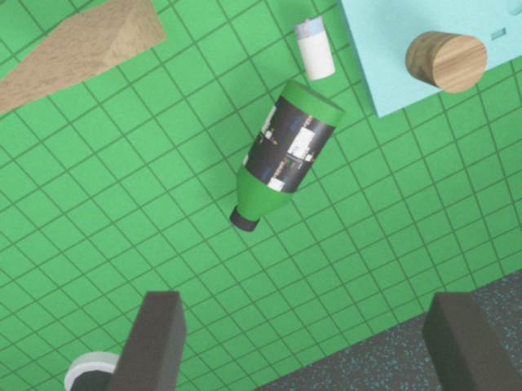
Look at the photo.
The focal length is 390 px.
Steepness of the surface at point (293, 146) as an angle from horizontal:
7°
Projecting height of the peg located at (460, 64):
6cm
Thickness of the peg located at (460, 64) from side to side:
4cm
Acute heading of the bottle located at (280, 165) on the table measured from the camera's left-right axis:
61°
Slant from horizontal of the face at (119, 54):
90°
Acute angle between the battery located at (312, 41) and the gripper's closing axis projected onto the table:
71°
